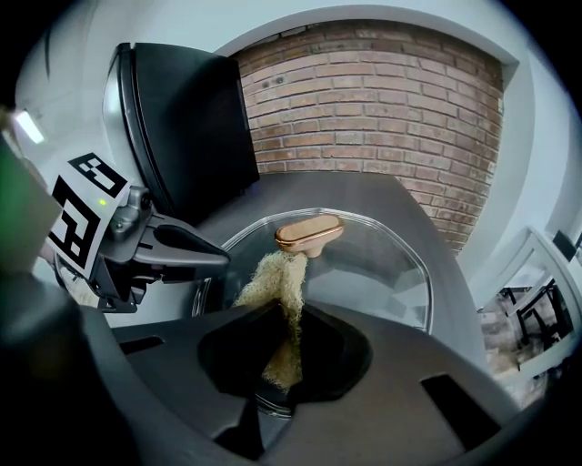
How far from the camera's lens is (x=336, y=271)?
0.556ft

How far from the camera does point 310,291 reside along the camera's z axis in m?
0.152

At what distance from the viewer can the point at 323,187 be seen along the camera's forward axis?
16.94 inches

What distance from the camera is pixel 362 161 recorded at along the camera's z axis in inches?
20.72

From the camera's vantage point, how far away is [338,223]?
0.446 ft

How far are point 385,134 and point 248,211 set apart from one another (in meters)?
0.609

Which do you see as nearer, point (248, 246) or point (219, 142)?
point (248, 246)

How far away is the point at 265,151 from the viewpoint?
666 mm

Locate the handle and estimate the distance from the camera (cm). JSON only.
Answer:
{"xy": [309, 234], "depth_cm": 12.8}

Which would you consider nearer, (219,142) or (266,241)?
(266,241)

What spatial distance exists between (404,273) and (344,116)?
609mm

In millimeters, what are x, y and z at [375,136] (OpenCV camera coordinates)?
(356, -386, 446)

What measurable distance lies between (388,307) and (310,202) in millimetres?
284

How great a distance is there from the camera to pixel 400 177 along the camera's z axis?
490mm

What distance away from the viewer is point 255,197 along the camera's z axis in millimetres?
438

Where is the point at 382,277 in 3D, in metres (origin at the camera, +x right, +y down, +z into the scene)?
(0.119, 0.060, 0.150)

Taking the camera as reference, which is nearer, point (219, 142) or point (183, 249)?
point (183, 249)

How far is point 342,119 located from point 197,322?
700 mm
